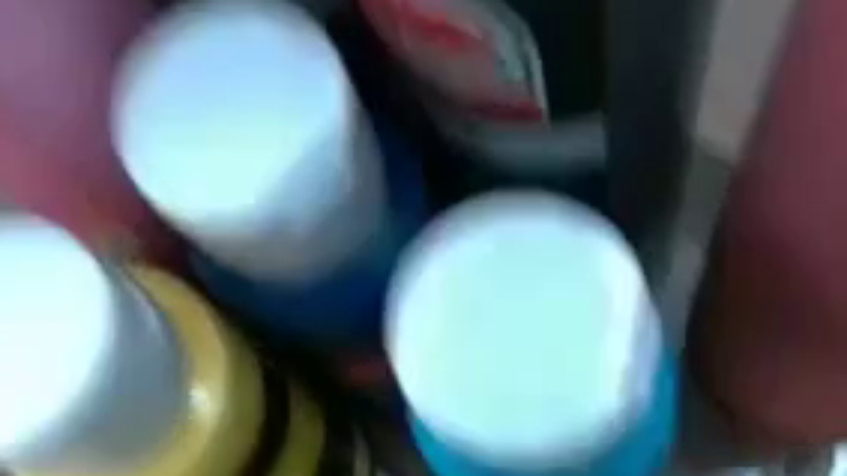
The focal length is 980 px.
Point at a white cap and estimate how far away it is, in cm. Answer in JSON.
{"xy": [525, 318], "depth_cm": 10.2}
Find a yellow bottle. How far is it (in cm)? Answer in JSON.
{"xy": [85, 384], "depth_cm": 10.2}
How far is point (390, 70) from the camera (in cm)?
12.5
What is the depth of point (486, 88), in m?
0.12
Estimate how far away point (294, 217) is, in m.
0.11
